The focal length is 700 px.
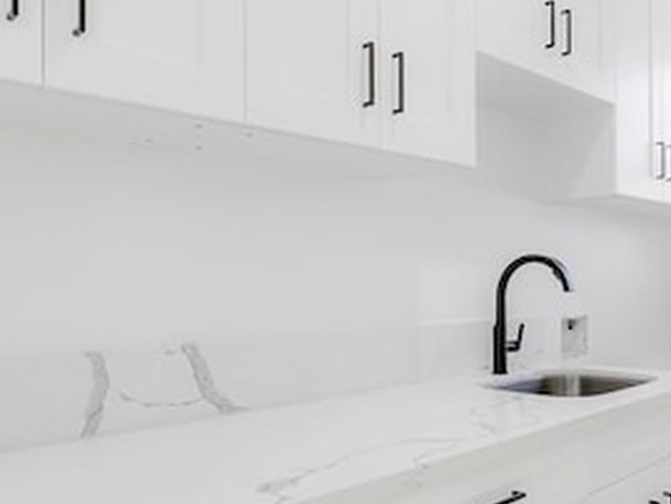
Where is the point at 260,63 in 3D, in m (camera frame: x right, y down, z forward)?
(-0.13, -0.34, 1.33)

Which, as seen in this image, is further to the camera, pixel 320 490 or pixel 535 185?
pixel 535 185

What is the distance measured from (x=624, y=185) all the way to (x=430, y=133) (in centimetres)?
106

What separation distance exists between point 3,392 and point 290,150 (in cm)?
73

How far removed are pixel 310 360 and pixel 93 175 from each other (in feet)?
2.21

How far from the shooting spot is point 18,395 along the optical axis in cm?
135

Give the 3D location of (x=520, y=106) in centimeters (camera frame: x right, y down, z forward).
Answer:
(63, -49, 231)

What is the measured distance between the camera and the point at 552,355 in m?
2.38

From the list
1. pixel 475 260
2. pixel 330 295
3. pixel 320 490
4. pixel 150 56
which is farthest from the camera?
pixel 475 260

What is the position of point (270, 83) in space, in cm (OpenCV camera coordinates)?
(-11, -31, 134)

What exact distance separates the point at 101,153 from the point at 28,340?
1.28 feet

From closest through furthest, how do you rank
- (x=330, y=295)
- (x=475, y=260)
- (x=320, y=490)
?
(x=320, y=490), (x=330, y=295), (x=475, y=260)

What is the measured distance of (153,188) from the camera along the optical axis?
5.10 ft

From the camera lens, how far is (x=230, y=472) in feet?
3.67

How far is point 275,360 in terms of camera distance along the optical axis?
5.64 feet

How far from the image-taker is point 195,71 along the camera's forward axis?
4.10ft

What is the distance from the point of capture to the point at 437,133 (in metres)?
1.63

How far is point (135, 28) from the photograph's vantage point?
118 cm

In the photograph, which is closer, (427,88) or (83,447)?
(83,447)

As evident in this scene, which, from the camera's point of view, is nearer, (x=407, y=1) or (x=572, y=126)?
(x=407, y=1)

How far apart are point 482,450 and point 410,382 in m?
0.80

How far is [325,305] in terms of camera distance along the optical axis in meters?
1.85

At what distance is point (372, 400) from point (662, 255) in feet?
7.22
